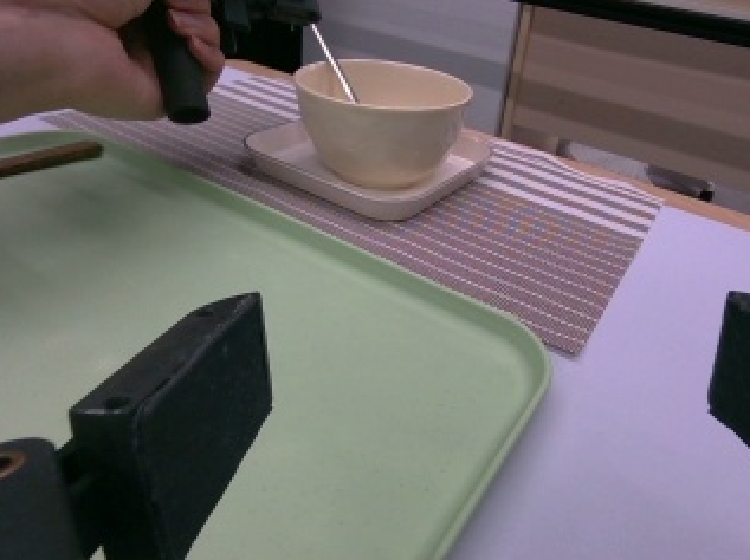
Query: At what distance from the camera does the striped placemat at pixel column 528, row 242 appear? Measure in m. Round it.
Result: 0.33 m
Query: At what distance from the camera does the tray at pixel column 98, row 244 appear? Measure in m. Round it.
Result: 0.27 m
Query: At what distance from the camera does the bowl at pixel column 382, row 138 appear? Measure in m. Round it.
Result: 0.32 m
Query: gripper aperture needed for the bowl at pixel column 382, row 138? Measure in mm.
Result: 104 mm
